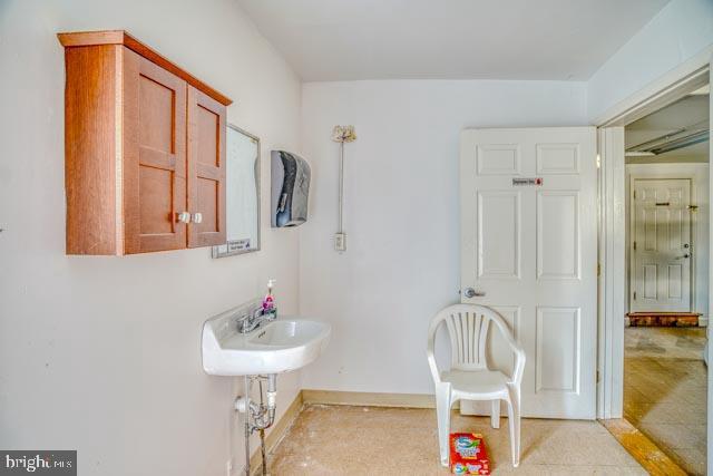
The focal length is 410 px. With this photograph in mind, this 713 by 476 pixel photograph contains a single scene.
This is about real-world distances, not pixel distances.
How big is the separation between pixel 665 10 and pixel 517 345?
1872 mm

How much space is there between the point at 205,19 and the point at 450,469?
2.47 metres

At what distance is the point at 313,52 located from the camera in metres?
2.54

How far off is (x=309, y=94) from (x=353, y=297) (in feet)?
5.05

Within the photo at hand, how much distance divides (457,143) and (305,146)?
43.7 inches

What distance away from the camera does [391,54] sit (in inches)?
100.0

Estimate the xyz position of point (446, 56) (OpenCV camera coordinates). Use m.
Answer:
(0.56, -1.13, 2.57)

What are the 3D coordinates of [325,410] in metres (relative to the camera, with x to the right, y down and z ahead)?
(-0.22, 1.24, 2.95)

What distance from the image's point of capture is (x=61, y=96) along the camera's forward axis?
3.35 feet

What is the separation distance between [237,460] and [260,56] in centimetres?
210

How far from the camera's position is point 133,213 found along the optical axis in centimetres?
102

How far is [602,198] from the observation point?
2748mm

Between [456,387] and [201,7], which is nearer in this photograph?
[201,7]

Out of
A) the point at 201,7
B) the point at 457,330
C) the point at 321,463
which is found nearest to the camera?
the point at 201,7

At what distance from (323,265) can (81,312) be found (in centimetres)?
203

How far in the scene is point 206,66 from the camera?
66.8 inches

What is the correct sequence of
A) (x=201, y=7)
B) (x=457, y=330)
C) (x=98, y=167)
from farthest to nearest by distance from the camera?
(x=457, y=330), (x=201, y=7), (x=98, y=167)

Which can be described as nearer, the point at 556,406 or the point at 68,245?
the point at 68,245

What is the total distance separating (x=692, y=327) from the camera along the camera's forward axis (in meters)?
5.28

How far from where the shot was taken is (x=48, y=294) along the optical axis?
100cm

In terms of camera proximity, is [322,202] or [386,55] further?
[322,202]

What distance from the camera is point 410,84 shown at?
117 inches

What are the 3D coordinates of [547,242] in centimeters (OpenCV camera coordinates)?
(128, 3, 275)
